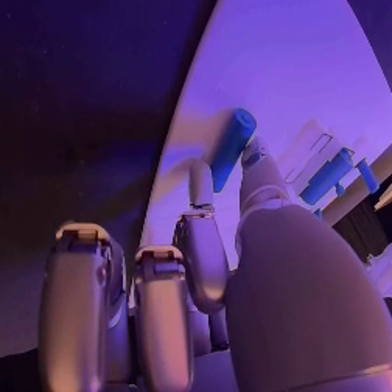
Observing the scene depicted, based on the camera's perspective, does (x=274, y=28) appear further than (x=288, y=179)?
No

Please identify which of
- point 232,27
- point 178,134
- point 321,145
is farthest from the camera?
point 321,145

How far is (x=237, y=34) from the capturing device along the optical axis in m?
0.08

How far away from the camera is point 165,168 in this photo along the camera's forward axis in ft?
0.42

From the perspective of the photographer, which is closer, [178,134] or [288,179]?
[178,134]

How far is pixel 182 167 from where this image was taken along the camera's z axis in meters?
0.13

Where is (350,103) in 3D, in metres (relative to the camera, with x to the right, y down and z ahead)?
(0.129, -0.069, 0.143)

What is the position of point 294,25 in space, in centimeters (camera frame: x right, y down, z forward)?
(4.4, -6.8, 8.3)

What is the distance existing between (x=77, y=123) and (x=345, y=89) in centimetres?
17.6

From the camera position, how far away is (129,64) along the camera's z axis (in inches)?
3.13

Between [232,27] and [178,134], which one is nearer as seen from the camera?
[232,27]

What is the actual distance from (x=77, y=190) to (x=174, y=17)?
0.09 m

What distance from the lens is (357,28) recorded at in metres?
0.09

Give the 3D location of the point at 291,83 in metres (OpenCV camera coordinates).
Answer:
(0.054, -0.056, 0.111)

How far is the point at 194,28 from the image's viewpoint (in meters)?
0.08

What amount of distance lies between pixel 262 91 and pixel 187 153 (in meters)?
0.05

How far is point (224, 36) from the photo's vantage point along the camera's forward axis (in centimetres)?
8.0

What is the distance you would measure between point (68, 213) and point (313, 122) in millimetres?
183

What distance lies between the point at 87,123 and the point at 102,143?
0.042 ft

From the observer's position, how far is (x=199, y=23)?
0.08 metres

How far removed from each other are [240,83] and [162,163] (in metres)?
0.06

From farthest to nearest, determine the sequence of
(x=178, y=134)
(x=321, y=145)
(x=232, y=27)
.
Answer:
(x=321, y=145), (x=178, y=134), (x=232, y=27)

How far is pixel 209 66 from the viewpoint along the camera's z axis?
0.291ft
